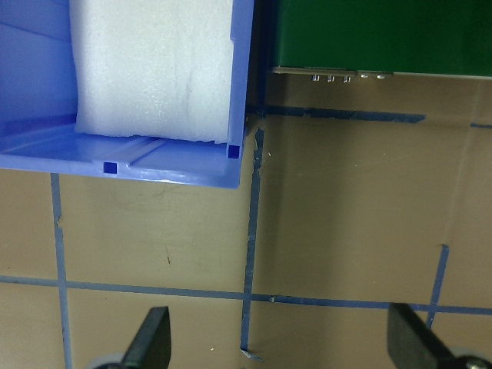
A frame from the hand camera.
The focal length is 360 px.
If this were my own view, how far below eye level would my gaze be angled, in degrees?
74
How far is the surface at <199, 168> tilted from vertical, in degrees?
2
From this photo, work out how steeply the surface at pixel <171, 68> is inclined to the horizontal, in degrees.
3
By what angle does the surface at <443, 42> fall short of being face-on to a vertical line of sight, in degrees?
5
